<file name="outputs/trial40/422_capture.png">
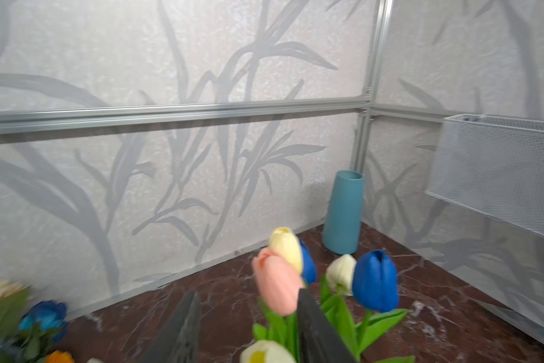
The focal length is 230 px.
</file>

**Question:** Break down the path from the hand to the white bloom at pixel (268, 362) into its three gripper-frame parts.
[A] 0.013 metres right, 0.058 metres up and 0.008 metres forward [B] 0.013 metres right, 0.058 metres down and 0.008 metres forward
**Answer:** B

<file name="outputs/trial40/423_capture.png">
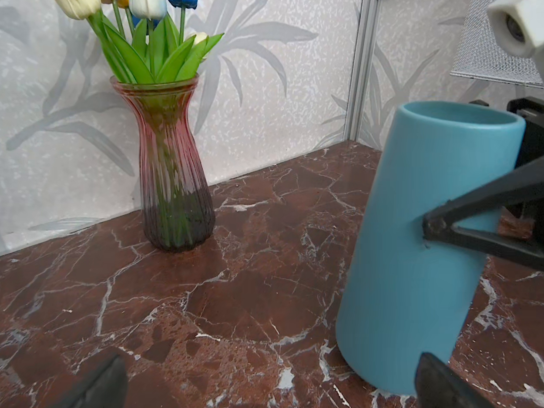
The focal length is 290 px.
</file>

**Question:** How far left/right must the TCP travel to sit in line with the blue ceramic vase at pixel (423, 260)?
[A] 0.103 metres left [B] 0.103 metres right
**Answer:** B

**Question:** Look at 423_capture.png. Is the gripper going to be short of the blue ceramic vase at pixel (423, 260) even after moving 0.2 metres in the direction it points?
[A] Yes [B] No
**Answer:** B

